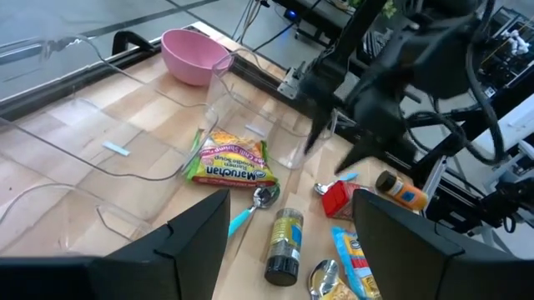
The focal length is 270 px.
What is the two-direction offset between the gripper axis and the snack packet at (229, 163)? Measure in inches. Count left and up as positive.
[+3.0, -4.3]
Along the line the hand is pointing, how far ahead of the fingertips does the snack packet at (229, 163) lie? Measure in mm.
305
